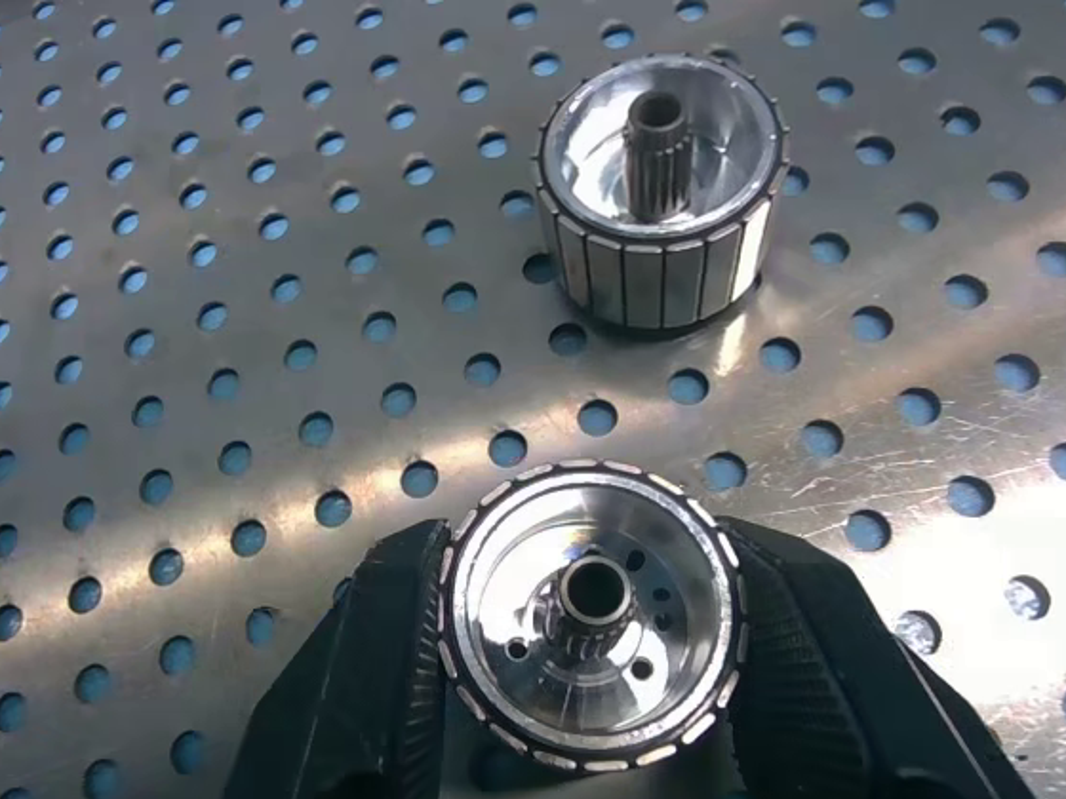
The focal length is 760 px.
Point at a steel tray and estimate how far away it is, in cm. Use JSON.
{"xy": [117, 345], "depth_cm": 15.0}
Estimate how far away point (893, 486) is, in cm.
11.1
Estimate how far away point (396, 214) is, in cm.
14.7
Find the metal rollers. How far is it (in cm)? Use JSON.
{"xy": [587, 619], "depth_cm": 8.3}
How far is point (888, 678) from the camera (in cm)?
6.4
